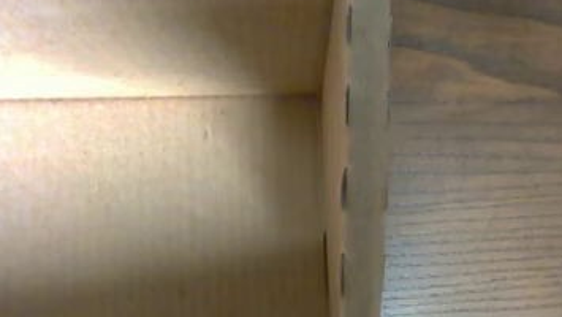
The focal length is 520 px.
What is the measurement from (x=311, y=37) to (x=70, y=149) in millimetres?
80

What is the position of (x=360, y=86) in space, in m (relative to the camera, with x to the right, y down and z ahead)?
(0.010, -0.009, 0.065)

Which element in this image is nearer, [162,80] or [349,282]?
[349,282]

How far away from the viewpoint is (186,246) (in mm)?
168

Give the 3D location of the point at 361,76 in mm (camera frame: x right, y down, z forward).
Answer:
(10, -10, 65)

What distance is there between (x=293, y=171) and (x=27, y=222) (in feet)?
0.269

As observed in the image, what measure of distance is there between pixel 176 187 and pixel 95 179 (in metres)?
0.024

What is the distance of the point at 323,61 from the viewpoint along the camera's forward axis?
15.9 centimetres

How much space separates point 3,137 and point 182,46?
0.194ft

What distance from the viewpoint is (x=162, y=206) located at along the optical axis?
0.549 feet

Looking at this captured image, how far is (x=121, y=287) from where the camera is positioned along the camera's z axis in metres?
0.170

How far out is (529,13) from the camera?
0.159m

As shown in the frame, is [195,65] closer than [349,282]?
No

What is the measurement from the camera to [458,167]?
166 millimetres

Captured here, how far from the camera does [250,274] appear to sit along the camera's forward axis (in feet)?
0.548

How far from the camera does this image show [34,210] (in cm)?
16.8

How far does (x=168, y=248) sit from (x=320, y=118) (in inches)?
2.48

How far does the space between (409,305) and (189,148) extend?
91 millimetres

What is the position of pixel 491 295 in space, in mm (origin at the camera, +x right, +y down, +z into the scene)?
(75, 49, 173)

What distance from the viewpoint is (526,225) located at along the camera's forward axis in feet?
0.555

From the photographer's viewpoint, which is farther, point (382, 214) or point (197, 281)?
point (197, 281)
